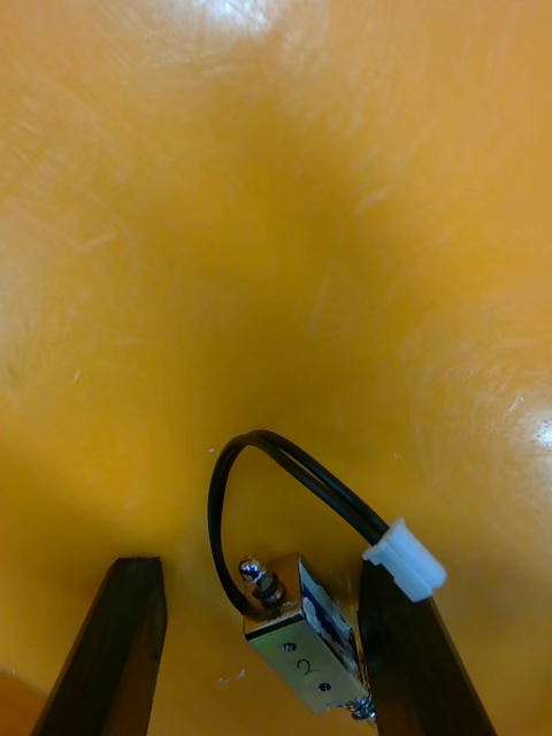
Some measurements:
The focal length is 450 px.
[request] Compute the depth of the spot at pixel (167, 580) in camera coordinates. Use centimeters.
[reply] 9.9 cm
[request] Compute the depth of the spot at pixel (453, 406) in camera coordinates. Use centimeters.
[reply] 8.4 cm
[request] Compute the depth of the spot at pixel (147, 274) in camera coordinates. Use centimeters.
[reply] 7.4 cm
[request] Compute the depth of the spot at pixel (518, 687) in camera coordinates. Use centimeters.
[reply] 11.5 cm
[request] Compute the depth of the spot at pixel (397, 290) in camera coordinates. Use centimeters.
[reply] 7.6 cm
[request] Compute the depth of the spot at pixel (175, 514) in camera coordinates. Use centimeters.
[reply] 9.2 cm
